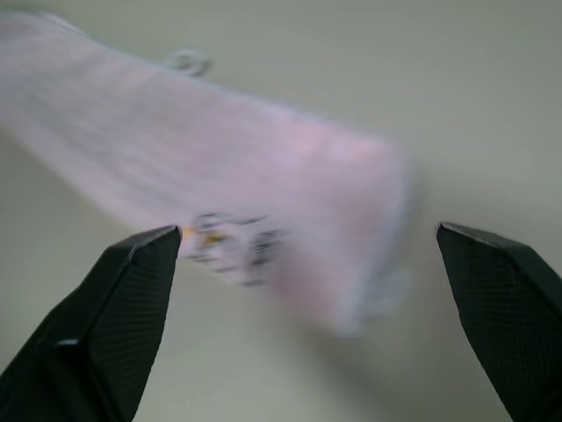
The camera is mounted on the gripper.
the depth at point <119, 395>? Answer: 0.063 m
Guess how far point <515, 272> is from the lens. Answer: 0.067 m
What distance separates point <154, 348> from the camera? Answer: 0.080 m
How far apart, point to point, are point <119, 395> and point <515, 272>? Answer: 0.079 m
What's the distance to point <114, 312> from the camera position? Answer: 0.062 m
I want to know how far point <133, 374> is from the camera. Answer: 0.068 m
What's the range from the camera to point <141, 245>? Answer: 0.075 m
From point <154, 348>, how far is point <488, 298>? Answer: 0.076 m
